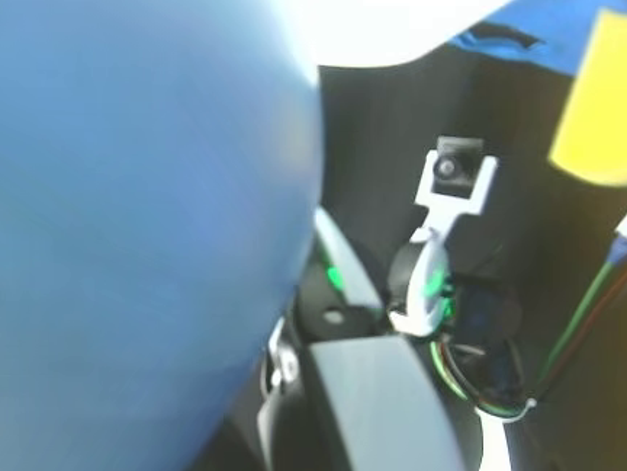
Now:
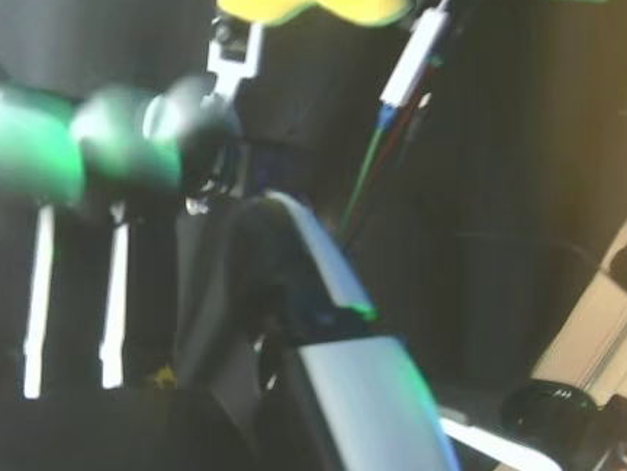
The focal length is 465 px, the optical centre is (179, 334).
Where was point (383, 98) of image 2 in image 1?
[619, 230]
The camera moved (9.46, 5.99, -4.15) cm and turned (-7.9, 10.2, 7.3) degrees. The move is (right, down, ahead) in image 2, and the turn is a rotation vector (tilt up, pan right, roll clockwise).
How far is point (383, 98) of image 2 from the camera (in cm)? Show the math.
Same point in image 1: (619, 230)
Lens distortion: too large to triangulate
Depth ≈ 52.3 cm
